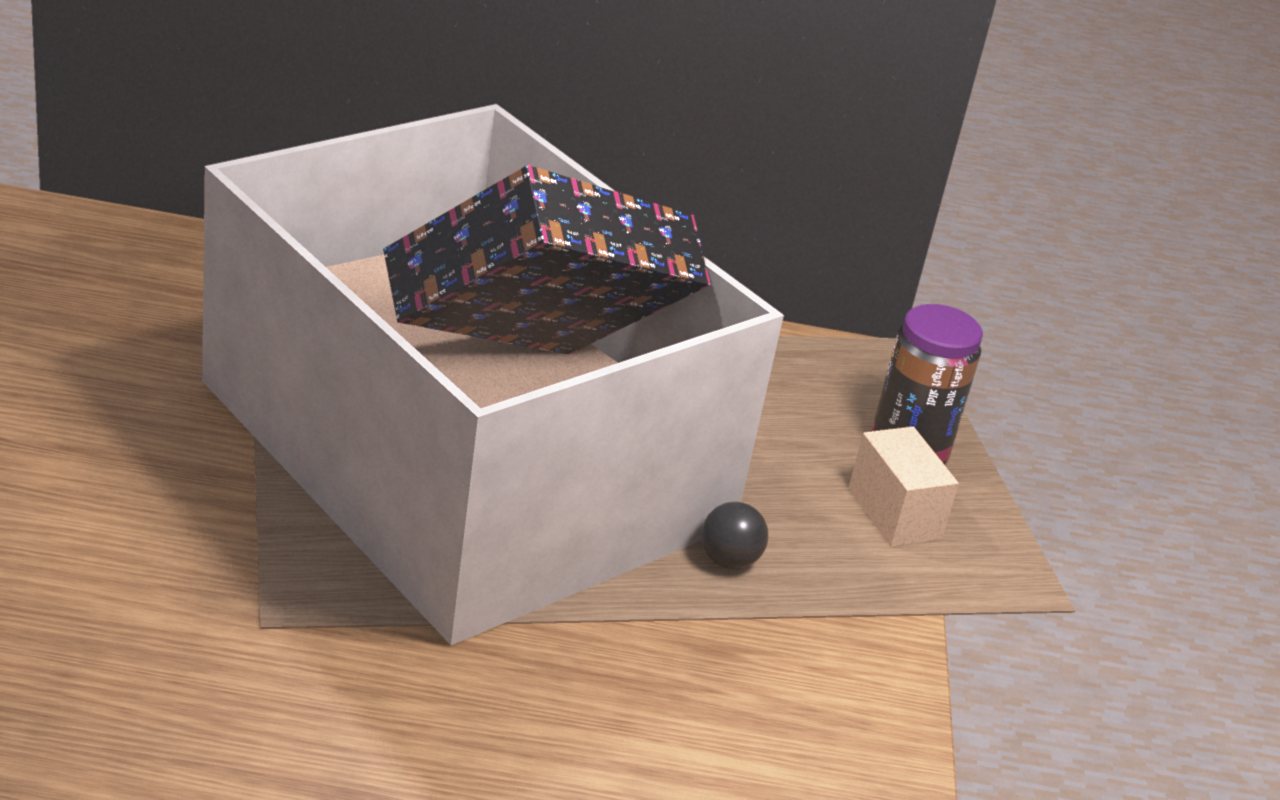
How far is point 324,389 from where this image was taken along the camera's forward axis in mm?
1468

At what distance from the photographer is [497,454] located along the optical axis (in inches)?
52.37

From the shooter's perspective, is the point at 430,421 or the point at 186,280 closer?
the point at 430,421

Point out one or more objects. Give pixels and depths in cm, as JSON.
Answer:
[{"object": "box", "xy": [544, 263], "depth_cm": 138.3}]

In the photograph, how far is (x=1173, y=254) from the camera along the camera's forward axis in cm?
363.5

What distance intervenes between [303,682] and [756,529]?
0.39 meters

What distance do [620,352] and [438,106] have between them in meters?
0.52

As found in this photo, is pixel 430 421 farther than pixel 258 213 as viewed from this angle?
No

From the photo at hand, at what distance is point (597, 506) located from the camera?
1.45 metres

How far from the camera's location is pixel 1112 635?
263.4cm

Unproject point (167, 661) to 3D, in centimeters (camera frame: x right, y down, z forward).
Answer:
(-35.3, 19.5, 136.3)

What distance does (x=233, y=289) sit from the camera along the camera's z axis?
5.083 feet

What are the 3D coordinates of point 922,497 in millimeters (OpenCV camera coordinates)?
(244, 84, 1578)

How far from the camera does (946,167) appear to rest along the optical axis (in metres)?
2.01

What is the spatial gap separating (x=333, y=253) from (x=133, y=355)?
0.21 m

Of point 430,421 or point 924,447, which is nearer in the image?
point 430,421

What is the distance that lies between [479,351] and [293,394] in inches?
6.29

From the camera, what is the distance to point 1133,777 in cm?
240.0
